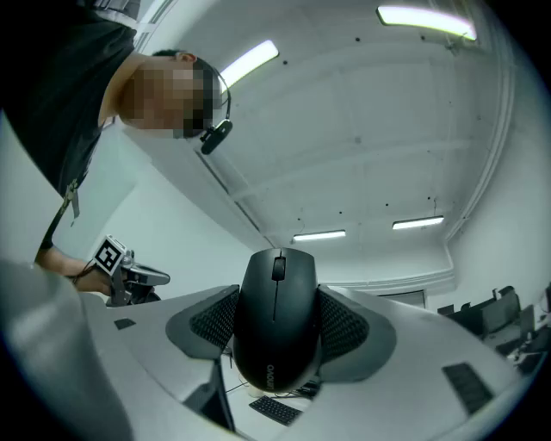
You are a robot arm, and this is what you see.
### Judging from the image, how far is the spot at pixel [158, 267] from the spot at pixel [193, 208] in m? Format: JSON
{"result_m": 1.18}

### Find the distance between the spot at pixel [294, 130] and the camera. Measure in m. Format: JSON
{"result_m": 1.81}

### How much larger is the depth of the spot at pixel [386, 235] than that of the spot at pixel [166, 144] in m? Format: JSON
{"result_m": 1.14}

### Depth to the spot at pixel [193, 208], please. Measure in m. Format: JSON
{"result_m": 2.20}

### How far away does the spot at pixel [347, 238] sit from the point where this was shot in m? Format: JSON
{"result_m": 3.47}

### Please tell me the depth of the spot at pixel [349, 169] as seen from the camera. Measure in m. Format: JSON
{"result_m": 2.05}

### Distance, the spot at pixel [294, 130] to the spot at pixel [386, 235] in m? Format: JSON
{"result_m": 3.52}

### How far does the camera sit from the spot at pixel [158, 267] in m? Format: JSON
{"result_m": 1.46}

